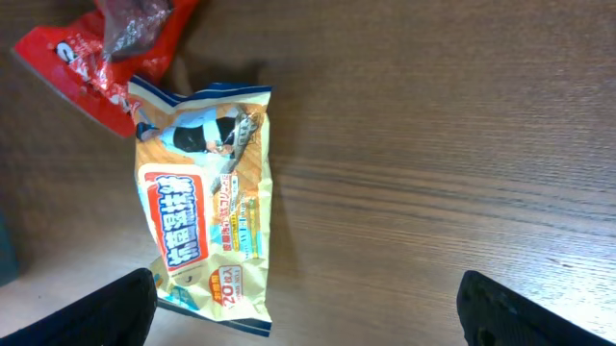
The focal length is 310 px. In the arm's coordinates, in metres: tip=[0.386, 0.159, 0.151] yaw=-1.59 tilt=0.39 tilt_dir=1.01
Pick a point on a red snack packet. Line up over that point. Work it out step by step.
Red snack packet: pixel (87, 56)
Spot straight below the gripper: (374, 173)
Gap right in the image ≈ -0.236 m
Gap up in the image ≈ 0.089 m
Image right, in the arm's axes = (cos(yaw), sin(yaw)) = (cos(-1.59), sin(-1.59)) = (-0.019, -1.000)
Image up, in the arm's axes = (-sin(yaw), cos(yaw)) = (1.000, -0.019)
Move = gap right · image right + gap up · image up = -0.236 · (-0.019, -1.000) + 0.089 · (1.000, -0.019) = (0.093, 0.234) m
New position = tip + move = (0.386, 0.159) + (0.093, 0.234) = (0.479, 0.393) m
Distance to move = √(0.093² + 0.234²) = 0.252 m
Lined up before moving (within 0.02 m)? 0.252 ≥ 0.02, so no
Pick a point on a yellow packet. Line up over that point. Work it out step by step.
Yellow packet: pixel (202, 164)
Spot straight below the gripper: (374, 173)
Gap right in the image ≈ -0.119 m
Gap up in the image ≈ 0.008 m
Image right, in the arm's axes = (cos(yaw), sin(yaw)) = (cos(-1.59), sin(-1.59)) = (-0.019, -1.000)
Image up, in the arm's axes = (-sin(yaw), cos(yaw)) = (1.000, -0.019)
Move = gap right · image right + gap up · image up = -0.119 · (-0.019, -1.000) + 0.008 · (1.000, -0.019) = (0.010, 0.119) m
New position = tip + move = (0.386, 0.159) + (0.010, 0.119) = (0.396, 0.278) m
Distance to move = √(0.010² + 0.119²) = 0.119 m
Lined up before moving (within 0.02 m)? 0.119 ≥ 0.02, so no
